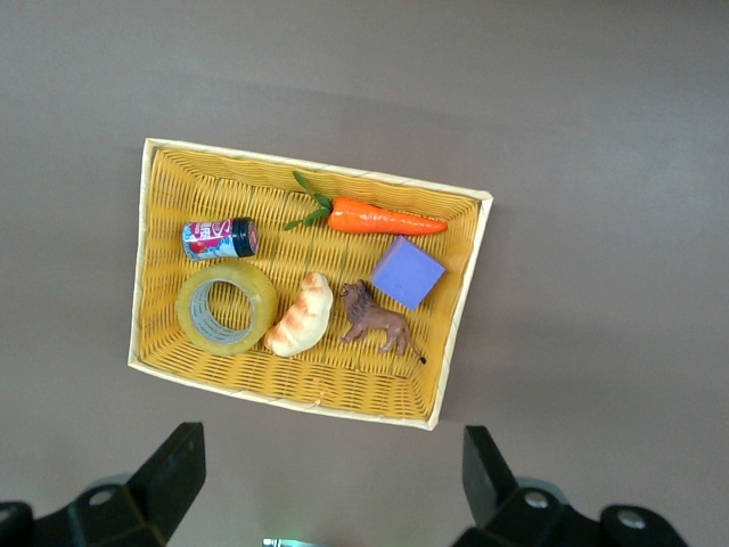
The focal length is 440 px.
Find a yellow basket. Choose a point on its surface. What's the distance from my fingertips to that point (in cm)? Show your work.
Where the fingertips would meet: pixel (338, 435), depth ≈ 16.4 cm
Yellow basket: pixel (194, 182), depth ≈ 54.9 cm
Ahead = object depth − fingertip depth = 54.9 − 16.4 = 38.5 cm
Right of the fingertips ≈ -20.5 cm
Down from the fingertips ≈ -17.5 cm
Total distance = √(ahead² + right² + down²) = √(38.5² + (-20.5)² + (-17.5)²) = 47.0 cm
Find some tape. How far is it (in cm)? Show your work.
Pixel: (203, 329)
Edge pixels: (180, 325), (276, 292)
Size in the image = √((276 − 180)² + (325 − 292)²) = 102 px
Real size ≈ 12.2 cm
Depth = focal length × real size ÷ size in the image = 440 × 12.2 ÷ 102 = 52.6 cm
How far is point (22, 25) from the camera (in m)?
0.532
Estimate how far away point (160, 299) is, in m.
0.554
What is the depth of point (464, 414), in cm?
59.5
